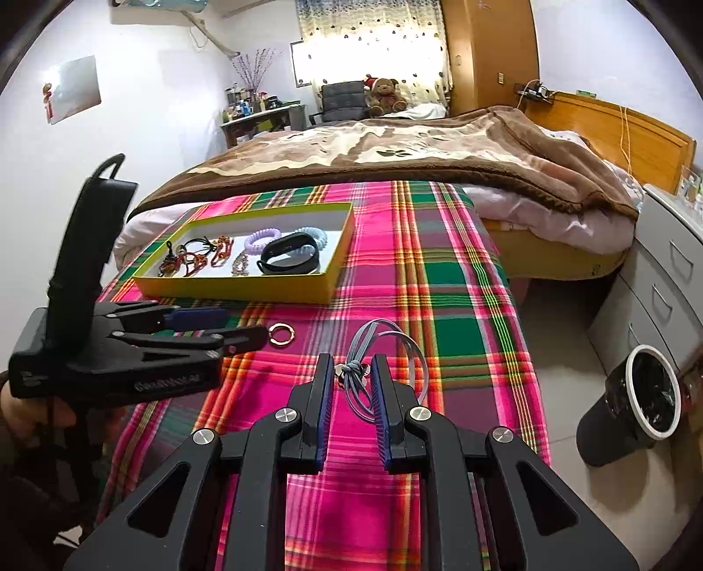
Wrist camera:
> which of the spot at (578,353) and the plaid cloth at (440,308) does the camera see from farther away
The spot at (578,353) lies farther out.
> Work out how far the tray at (237,288) is from the camera's viewpoint. Round it.
It's roughly 0.24 metres from the lens.
> What's the distance to the spot at (248,356) from the camera position? Round it.
Looks like 0.20 metres.
> Which would the camera see as farther away: the spot at (537,335) or the spot at (566,290)?
The farther one is the spot at (566,290).
> Which is nearer to us in this shot, the spot at (215,406) or the spot at (450,79)?
The nearer one is the spot at (215,406).
> Give me the depth of the spot at (562,236). Round it.
I'd say 0.50 metres.
> distance the spot at (215,406) and the spot at (537,335)
Round it.
I'd say 0.91 metres.
